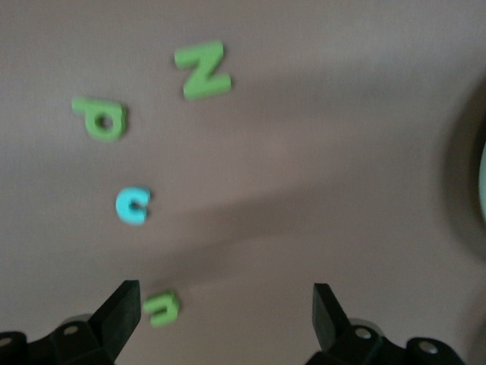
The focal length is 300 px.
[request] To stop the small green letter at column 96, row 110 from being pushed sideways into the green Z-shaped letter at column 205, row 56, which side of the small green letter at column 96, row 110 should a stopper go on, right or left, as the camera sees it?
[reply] right
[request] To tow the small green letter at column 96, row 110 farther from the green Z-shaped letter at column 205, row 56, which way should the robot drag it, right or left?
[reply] left
